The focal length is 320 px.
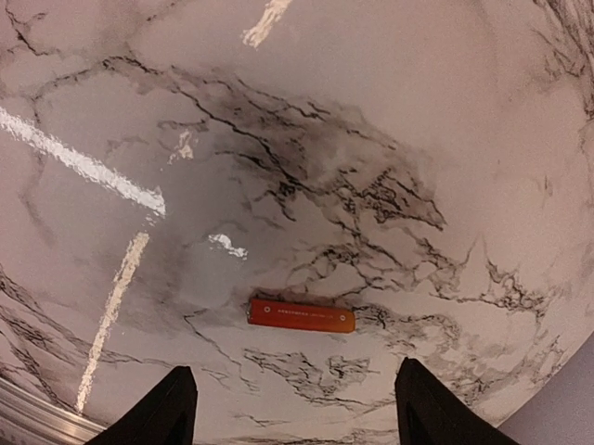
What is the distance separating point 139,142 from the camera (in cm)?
9.0

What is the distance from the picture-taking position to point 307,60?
0.088 metres

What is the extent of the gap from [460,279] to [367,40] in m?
0.112

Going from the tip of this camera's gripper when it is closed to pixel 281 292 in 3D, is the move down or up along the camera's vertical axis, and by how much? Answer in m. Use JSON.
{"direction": "up", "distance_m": 0.023}

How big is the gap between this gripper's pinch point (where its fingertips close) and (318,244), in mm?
48

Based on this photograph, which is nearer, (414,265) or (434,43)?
(434,43)

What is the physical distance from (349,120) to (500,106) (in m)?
0.065

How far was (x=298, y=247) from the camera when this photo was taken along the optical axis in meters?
0.114

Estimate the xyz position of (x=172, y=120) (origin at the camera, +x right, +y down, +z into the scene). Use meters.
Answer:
(-0.036, -0.030, 0.089)

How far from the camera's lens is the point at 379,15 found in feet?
0.274

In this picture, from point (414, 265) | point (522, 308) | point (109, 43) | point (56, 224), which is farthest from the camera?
point (522, 308)

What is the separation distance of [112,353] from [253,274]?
0.082m

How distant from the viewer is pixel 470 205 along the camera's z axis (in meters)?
0.118

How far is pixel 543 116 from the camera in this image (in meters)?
0.105

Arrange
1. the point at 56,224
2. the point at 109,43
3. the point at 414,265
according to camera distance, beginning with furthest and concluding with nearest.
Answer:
1. the point at 414,265
2. the point at 56,224
3. the point at 109,43

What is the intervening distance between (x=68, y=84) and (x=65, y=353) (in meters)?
0.125

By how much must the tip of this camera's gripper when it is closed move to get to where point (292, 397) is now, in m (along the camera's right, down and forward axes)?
(-0.001, 0.044, 0.060)

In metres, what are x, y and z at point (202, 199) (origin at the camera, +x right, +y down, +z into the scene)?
(-0.028, -0.007, 0.101)

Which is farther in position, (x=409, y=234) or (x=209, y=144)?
(x=409, y=234)

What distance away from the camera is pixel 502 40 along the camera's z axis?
0.295 feet

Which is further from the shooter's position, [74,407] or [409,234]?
[74,407]

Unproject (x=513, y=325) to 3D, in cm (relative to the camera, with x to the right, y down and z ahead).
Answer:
(14.5, 6.8, 16.4)

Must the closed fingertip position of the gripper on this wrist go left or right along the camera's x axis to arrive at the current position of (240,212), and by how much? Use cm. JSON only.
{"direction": "left", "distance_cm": 1.9}

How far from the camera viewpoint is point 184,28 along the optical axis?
0.256 ft

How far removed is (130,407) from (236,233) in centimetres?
13.0

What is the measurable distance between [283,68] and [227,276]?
2.93 inches

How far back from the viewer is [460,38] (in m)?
0.089
